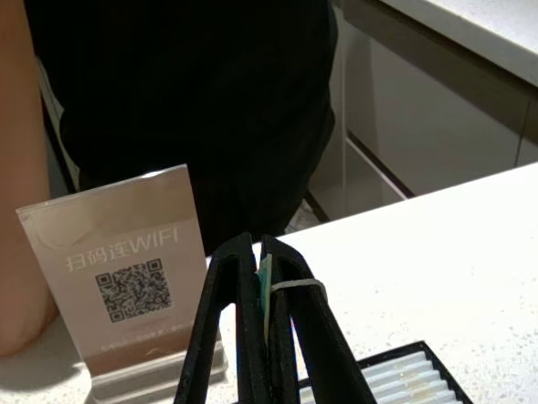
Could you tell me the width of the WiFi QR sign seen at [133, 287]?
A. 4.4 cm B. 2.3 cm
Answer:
A.
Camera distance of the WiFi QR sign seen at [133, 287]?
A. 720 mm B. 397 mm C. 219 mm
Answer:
B.
